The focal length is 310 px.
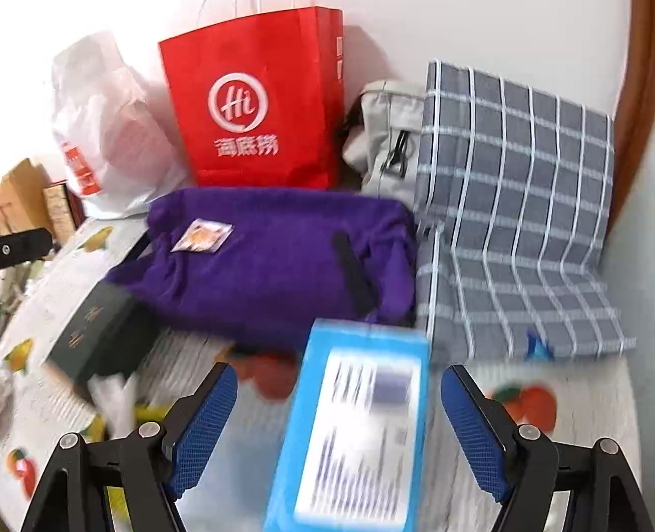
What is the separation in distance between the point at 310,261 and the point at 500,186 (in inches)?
9.00

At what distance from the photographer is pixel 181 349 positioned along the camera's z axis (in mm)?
281

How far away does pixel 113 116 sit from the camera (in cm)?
32.7

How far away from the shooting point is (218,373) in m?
0.097

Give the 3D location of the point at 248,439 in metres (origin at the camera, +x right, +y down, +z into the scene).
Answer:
(-0.067, 0.140, 0.219)

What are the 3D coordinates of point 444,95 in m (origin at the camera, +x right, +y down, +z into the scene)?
(0.119, -0.179, 0.270)

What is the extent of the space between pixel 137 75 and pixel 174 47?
224mm

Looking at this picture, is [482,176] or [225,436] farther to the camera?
[482,176]

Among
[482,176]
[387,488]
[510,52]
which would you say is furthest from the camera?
[510,52]

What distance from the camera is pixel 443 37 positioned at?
335 millimetres

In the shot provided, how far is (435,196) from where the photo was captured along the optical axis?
30.1 centimetres

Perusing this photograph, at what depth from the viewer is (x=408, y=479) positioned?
0.145m

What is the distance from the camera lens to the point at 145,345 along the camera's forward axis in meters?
0.272

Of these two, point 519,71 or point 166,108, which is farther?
point 166,108

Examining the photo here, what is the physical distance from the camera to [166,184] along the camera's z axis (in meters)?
0.444

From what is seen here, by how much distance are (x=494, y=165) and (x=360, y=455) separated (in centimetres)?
29.8

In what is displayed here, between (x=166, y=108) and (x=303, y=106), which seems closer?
(x=303, y=106)

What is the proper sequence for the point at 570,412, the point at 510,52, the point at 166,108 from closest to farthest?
the point at 570,412
the point at 510,52
the point at 166,108

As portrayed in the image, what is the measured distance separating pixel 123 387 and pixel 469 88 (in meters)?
0.441

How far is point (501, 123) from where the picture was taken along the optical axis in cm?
26.9

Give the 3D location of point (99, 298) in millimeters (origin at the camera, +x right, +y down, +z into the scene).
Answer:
(-235, 29, 252)

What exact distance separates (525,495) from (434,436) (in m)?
0.194
